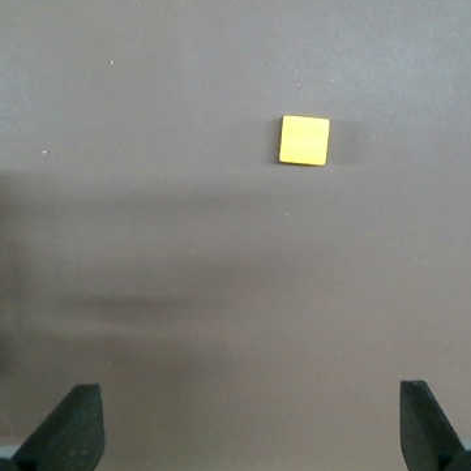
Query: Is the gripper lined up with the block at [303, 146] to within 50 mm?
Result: no
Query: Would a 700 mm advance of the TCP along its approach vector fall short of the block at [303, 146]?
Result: no
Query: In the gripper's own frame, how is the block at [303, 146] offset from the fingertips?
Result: right by 34 mm; up by 80 mm; forward by 394 mm
